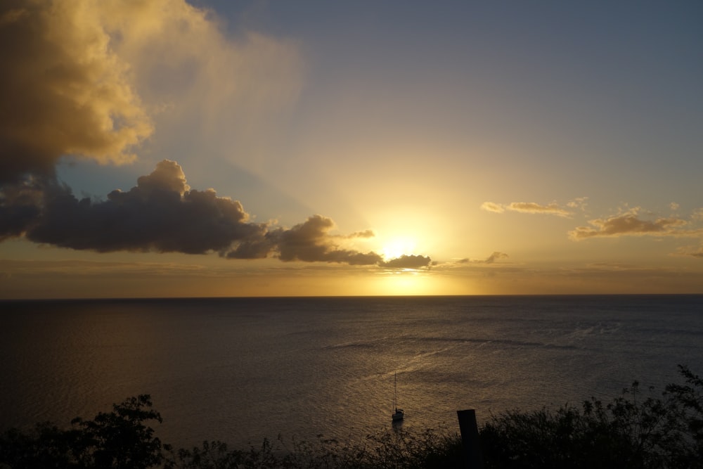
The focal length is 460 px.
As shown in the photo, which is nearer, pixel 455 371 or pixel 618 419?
pixel 618 419

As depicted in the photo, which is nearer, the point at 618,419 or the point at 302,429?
the point at 618,419

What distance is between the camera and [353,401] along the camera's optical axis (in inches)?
2322

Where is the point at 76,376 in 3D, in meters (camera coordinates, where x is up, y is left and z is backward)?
(-23.08, 44.73, -74.88)

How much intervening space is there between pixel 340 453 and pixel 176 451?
1463cm

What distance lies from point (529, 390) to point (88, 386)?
63121 millimetres

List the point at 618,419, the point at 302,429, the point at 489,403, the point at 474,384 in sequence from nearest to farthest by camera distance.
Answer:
the point at 618,419 < the point at 302,429 < the point at 489,403 < the point at 474,384

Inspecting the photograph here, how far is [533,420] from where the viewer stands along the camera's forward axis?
23703 millimetres

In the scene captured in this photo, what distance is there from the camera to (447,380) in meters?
70.2

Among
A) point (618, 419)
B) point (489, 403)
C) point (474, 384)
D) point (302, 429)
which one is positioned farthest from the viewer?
point (474, 384)

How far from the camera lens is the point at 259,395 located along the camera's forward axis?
61062 mm

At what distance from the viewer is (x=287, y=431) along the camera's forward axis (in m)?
46.7

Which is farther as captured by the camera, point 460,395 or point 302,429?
point 460,395

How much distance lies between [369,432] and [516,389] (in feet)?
89.1

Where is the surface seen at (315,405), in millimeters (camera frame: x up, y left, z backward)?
(-20951, 4354, -56500)

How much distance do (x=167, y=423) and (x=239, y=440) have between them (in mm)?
10354

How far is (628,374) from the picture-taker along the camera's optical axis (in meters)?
71.2

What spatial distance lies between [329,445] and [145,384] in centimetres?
3953

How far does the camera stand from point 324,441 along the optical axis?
43.3 meters

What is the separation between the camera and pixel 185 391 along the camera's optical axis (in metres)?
63.8

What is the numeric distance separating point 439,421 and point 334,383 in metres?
22.6

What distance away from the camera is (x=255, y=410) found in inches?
2116

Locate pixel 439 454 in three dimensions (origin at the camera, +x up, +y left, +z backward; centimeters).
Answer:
(-1134, -451, -2373)
